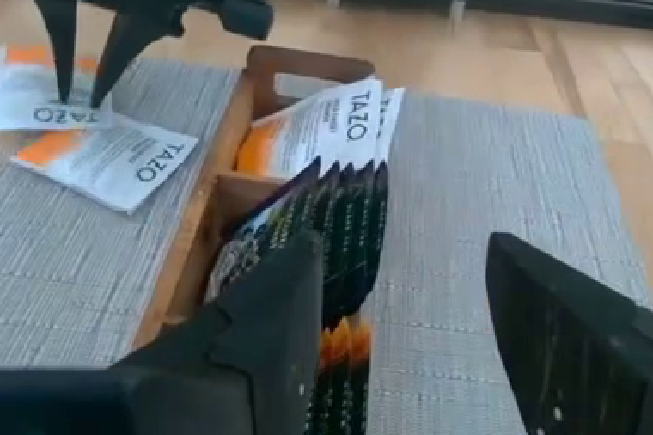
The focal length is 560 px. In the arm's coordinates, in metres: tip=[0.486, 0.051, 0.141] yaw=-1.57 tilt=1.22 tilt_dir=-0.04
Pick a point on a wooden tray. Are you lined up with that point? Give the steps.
Wooden tray: pixel (231, 191)
Spot straight below the gripper: below the picture
Error right in the picture ~ -0.055 m
Error up in the picture ~ 0.123 m
Picture right, in the arm's axes = (cos(yaw), sin(yaw)) = (cos(-1.57), sin(-1.57)) = (0.001, -1.000)
Picture up, in the arm's axes = (-sin(yaw), cos(yaw)) = (1.000, 0.001)
Move = error right * picture right + error up * picture up = -0.055 * (0.001, -1.000) + 0.123 * (1.000, 0.001) = (0.123, 0.055) m
New position = tip + move = (0.486, 0.051) + (0.123, 0.055) = (0.609, 0.106) m
Distance to move = sqrt(0.123**2 + 0.055**2) = 0.135 m
Lined up (within 0.02 m)? 0.135 >= 0.02, so no
